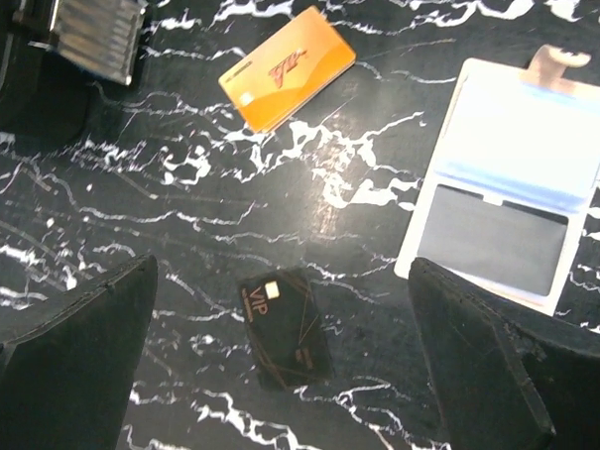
Would the robot find the black credit card at (286,327) too wide for its fingers, which open to 2.6cm?
yes
In this photo, would you say the orange credit card at (288,66) is down or up from the black credit card at (286,327)?
up
